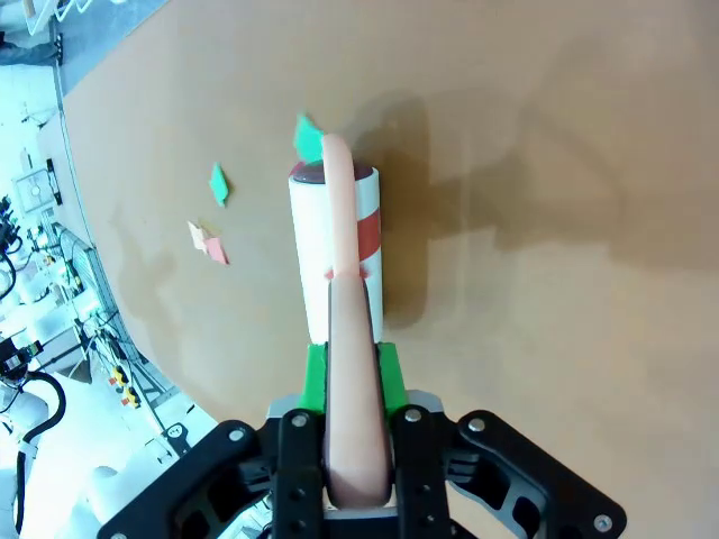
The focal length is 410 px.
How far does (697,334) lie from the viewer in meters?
0.13

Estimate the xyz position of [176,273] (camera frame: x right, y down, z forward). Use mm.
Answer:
(-223, -4, 460)

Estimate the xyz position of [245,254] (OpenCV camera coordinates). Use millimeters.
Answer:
(-97, -19, 334)

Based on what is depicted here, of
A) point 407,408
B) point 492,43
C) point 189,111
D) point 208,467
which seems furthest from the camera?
point 189,111

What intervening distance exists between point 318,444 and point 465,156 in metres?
0.14

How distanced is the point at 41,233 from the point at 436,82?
394.5 centimetres

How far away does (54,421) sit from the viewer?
2.266 feet

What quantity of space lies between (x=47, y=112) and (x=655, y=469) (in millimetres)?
5828

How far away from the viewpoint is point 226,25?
0.781ft

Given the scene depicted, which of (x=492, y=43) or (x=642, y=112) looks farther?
(x=492, y=43)

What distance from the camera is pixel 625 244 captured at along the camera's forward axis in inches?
5.60

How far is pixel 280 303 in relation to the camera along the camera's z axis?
0.33 meters

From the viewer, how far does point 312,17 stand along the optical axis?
194 millimetres

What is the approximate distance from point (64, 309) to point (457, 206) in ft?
6.19

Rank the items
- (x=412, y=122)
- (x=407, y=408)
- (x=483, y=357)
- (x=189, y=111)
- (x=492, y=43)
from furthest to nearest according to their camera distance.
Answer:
(x=189, y=111) → (x=483, y=357) → (x=412, y=122) → (x=492, y=43) → (x=407, y=408)

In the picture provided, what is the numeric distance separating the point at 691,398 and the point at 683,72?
0.470ft

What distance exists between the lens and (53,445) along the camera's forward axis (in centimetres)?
279.2

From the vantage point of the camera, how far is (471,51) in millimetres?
152

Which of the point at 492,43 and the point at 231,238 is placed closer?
the point at 492,43

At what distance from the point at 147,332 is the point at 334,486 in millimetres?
718

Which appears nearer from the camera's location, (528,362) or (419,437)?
(419,437)

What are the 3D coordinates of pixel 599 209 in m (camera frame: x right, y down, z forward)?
(0.098, -0.028, 0.145)

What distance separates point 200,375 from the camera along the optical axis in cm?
56.6
